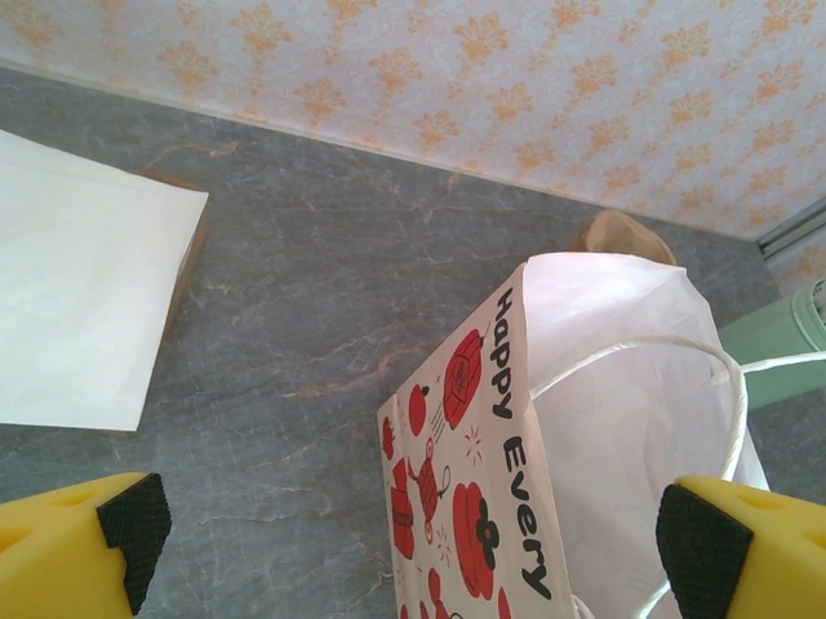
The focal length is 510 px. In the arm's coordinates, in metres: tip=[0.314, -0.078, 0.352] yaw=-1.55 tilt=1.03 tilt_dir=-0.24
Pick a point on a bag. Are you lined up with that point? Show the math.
Bag: pixel (516, 439)
Spot straight below the gripper: (239, 577)
Offset right in the picture ≈ 0.086 m
Offset up in the picture ≈ 0.044 m
Picture right, in the arm's axes = (cos(yaw), sin(yaw)) = (cos(-1.55), sin(-1.55)) = (0.021, -1.000)
Picture up, in the arm's axes = (-sin(yaw), cos(yaw)) = (1.000, 0.021)
Move = offset right × picture right + offset up × picture up = 0.086 × (0.021, -1.000) + 0.044 × (1.000, 0.021) = (0.046, -0.085) m
Target = tip + move = (0.314, -0.078) + (0.046, -0.085) = (0.360, -0.163) m
Distance to move = √(0.046² + (-0.085)²) = 0.097 m
Lined up (within 0.02 m)? 0.097 ≥ 0.02, so no
